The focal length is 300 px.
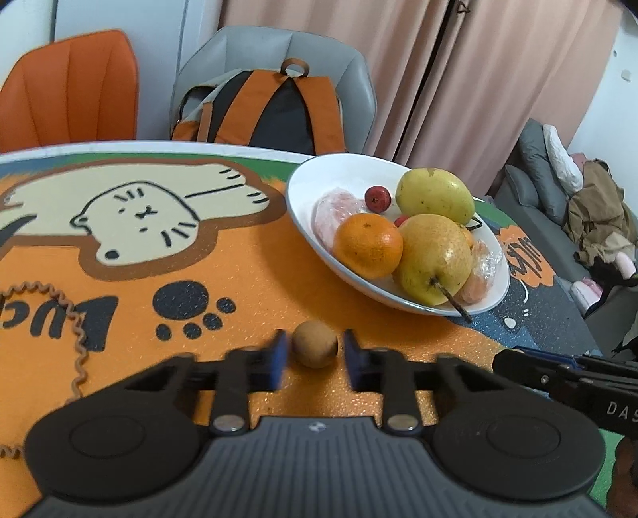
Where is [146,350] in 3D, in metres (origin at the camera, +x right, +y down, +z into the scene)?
(-0.094, 0.048, 0.142)

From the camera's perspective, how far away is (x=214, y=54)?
52.4 cm

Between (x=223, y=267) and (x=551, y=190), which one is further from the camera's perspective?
(x=551, y=190)

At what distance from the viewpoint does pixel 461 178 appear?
165.1 centimetres

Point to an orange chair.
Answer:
[68,88]

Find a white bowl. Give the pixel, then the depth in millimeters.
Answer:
(303, 223), 194 millimeters

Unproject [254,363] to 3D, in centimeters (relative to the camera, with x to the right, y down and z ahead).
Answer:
(-2.2, 3.5, 10.1)

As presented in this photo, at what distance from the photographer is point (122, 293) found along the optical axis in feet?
0.53

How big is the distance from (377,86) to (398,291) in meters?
1.37

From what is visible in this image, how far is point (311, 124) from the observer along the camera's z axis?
20.89 inches

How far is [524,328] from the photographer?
0.752 feet

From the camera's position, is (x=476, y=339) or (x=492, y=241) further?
(x=492, y=241)

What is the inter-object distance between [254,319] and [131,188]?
0.18 metres

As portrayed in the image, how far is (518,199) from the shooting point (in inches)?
58.92

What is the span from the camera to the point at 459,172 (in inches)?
63.27

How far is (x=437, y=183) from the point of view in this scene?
0.801 ft

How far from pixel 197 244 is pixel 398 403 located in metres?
0.18

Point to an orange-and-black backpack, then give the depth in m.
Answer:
[275,108], 0.520 m

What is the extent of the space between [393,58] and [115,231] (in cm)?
139.4

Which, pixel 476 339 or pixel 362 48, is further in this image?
pixel 362 48
